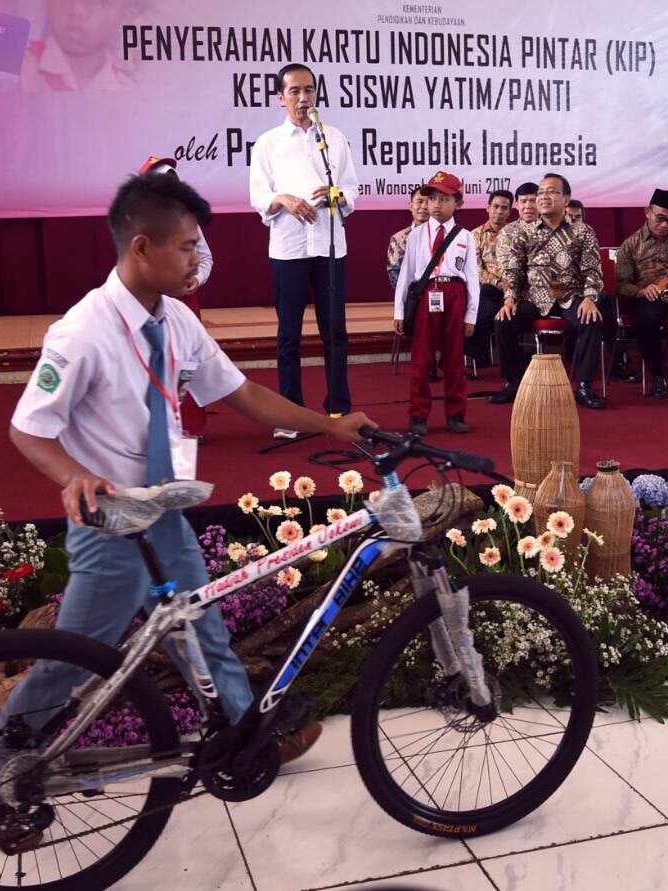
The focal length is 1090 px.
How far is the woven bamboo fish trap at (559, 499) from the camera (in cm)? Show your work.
Edges: (568, 462), (568, 552)
True size ~ 27.7 cm
Size in the image = 552 - 462 = 90 px
Depth = focal length * true size / size in the image = 1090 * 27.7 / 90 = 335.5 cm
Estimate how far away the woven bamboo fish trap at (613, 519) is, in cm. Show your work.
Edges: (611, 460), (608, 578)
True size ~ 36.7 cm
Size in the image = sqrt((611 - 608)**2 + (578 - 460)**2) = 118 px
Depth = focal length * true size / size in the image = 1090 * 36.7 / 118 = 339.0 cm
